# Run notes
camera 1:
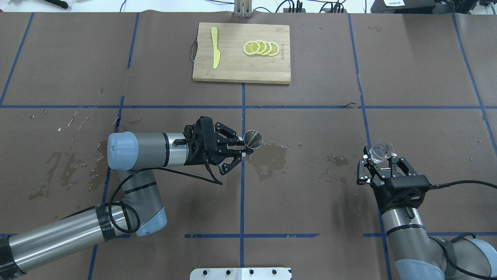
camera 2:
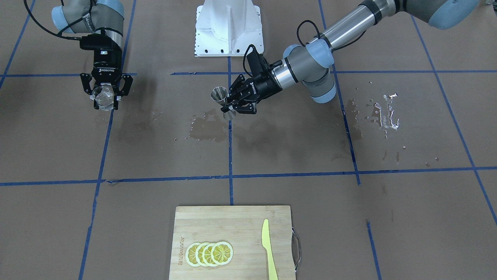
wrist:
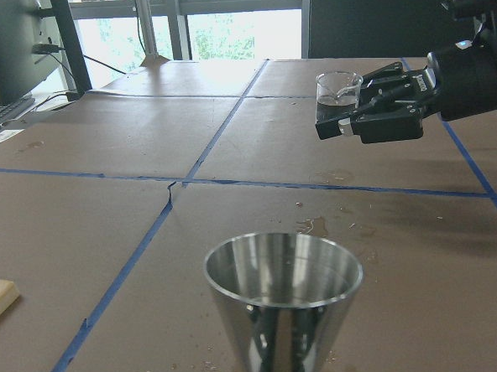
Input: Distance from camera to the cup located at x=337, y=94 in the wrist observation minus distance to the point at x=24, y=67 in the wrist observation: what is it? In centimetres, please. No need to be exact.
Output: -49cm.
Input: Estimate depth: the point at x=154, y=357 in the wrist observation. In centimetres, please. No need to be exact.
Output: 31cm.
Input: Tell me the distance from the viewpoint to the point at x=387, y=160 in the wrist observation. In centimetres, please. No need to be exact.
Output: 58cm.
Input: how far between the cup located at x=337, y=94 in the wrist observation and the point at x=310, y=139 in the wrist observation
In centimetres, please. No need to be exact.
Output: 27cm.
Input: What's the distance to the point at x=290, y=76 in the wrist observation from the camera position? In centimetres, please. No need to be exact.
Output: 103cm.
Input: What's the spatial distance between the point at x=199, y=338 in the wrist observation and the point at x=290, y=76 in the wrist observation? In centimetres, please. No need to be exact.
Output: 84cm.
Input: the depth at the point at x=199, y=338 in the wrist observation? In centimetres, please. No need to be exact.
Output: 32cm.
